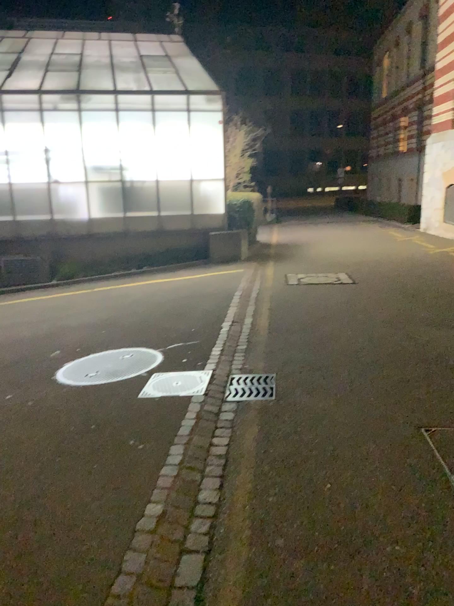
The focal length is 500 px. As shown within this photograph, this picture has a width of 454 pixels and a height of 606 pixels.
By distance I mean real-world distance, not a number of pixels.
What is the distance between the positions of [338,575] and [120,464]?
1.36 meters

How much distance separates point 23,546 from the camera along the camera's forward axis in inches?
86.9

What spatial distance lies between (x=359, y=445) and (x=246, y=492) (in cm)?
81

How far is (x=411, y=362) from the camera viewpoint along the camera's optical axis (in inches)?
171

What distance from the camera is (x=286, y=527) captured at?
2279mm

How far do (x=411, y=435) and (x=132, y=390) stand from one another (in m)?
2.08

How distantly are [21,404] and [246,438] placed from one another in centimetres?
187

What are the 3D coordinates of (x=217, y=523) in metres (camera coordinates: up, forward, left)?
(-1.05, 2.34, 0.04)

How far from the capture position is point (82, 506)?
247 centimetres

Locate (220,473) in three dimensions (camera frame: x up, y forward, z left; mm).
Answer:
(-968, 2760, 33)

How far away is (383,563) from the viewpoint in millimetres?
2041

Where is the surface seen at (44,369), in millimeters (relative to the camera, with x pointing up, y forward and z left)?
(-685, 4742, 1702)

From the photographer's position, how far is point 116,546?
85.5 inches

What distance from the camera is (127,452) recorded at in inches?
117

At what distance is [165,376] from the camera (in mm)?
4242

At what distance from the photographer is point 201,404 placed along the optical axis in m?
3.64

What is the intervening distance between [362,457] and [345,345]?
6.68 ft
